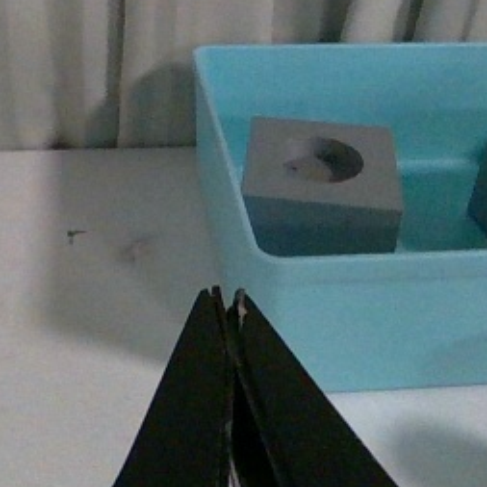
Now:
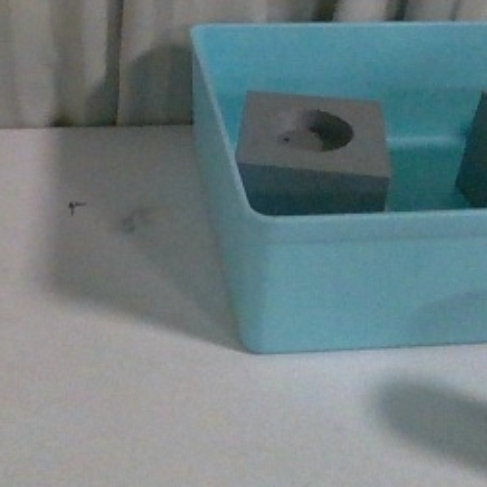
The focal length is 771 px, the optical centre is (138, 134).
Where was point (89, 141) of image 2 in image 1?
[89, 164]
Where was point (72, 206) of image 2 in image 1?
[71, 235]
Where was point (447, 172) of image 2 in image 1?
[461, 199]
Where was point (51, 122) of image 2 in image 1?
[49, 144]
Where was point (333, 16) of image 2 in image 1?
[342, 34]
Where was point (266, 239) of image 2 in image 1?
[274, 281]
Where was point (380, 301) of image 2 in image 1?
[394, 342]
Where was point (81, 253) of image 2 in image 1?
[80, 284]
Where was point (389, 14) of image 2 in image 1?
[399, 30]
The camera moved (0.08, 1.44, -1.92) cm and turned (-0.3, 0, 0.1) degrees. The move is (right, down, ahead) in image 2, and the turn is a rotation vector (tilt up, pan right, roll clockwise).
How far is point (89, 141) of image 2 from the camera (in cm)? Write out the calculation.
Match in image 1: (89, 164)
Lens distortion: small
Without the rotation = (89, 164) rotated by (0.3, 0, -0.1) degrees = (89, 160)
Parallax in y = 160 − 141 = 19 px
Pixels from centre = 160 − 134 = 26 px
Depth = (focal length × move down − pixels from centre × move ahead) / parallax = (771 × 1.44 − 26 × (-1.92)) / 19 = (1110.24 − (-49.92)) / 19 = 1160.16 / 19 = 61.1 cm
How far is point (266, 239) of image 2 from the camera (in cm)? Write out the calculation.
Match in image 1: (274, 281)
Lens distortion: small
Without the rotation = (274, 281) rotated by (0.3, 0, -0.1) degrees = (274, 277)
Parallax in y = 277 − 239 = 38 px
Pixels from centre = 277 − 134 = 143 px
Depth = (focal length × move down − pixels from centre × move ahead) / parallax = (771 × 1.44 − 143 × (-1.92)) / 38 = (1110.24 − (-274.56)) / 38 = 1384.8 / 38 = 36.4 cm
